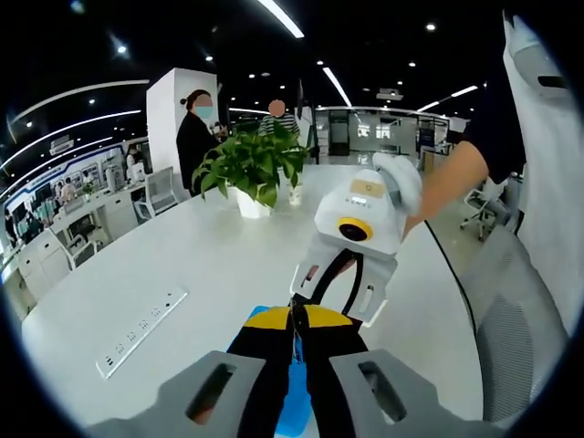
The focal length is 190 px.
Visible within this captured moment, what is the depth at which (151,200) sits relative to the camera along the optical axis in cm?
186.2

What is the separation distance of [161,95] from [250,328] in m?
3.75

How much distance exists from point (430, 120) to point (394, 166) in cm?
674.3

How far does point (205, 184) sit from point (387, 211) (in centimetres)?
54.2

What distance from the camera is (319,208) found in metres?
0.15

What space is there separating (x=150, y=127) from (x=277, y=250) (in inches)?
147.67

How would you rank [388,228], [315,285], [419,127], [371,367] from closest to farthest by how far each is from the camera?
[371,367] → [388,228] → [315,285] → [419,127]

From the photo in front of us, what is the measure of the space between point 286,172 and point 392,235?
523 mm

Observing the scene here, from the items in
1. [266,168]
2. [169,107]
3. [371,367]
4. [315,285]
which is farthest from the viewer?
[169,107]

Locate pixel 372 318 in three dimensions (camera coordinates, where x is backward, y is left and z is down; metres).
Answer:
(-0.142, -0.066, 0.085)

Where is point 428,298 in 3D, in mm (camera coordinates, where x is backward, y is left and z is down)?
(-289, -259, 154)

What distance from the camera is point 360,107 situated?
5.08 meters

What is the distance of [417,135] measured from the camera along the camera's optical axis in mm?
4778

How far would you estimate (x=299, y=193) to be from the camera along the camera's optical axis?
2.594 ft

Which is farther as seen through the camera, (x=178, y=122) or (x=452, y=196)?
(x=178, y=122)

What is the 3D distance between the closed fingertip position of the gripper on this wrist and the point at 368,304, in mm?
69

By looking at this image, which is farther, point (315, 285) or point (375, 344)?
point (375, 344)

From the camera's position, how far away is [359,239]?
142 mm

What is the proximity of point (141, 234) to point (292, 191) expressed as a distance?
670 mm

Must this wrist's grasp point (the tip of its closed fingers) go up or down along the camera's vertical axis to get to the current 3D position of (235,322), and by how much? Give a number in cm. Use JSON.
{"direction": "down", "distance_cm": 11.9}

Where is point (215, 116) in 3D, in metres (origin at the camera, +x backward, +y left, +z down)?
(-3.076, 1.530, -1.976)

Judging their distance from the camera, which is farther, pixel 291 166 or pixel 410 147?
pixel 410 147

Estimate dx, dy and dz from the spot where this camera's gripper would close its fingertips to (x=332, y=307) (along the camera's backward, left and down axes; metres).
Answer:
(-0.200, -0.062, 0.097)

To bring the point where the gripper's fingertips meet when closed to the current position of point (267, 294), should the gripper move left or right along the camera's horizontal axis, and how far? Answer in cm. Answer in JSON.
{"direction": "left", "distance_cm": 5.8}

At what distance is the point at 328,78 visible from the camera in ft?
12.05

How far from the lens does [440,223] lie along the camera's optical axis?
7.477ft

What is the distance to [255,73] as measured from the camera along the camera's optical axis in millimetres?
3214
